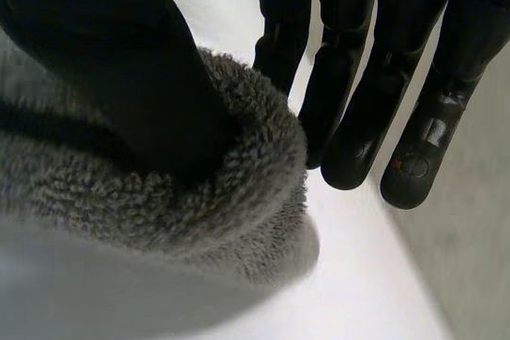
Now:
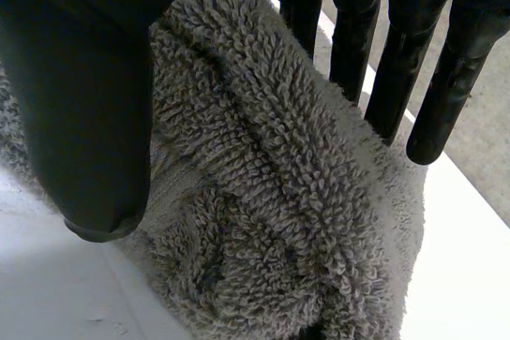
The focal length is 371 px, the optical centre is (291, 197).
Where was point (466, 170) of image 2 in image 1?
[437, 311]
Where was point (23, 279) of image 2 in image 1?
out of view
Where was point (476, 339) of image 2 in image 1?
out of view
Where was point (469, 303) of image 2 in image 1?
out of view
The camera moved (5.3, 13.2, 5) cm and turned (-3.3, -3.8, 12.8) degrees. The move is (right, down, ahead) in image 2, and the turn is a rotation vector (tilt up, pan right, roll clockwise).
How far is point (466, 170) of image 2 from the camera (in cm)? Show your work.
Match in image 1: (437, 311)
Lens distortion: small
With the camera's turn undone = (437, 311) rotated by (3.3, 3.8, -12.8) degrees = (484, 253)
Disparity in y = 253 − 170 = 83 px
Pixels from centre = 253 − 197 = 56 px
Depth = (focal length × move down − pixels from centre × move ahead) ÷ disparity = (371 × 13.2 − 56 × 5) ÷ 83 = (4897.2 − 280) ÷ 83 = 4617.2 ÷ 83 = 55.6 cm
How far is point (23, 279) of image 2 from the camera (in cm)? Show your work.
Match in image 1: out of view, so can't triangulate
Depth by eye ≈ 9.9 cm
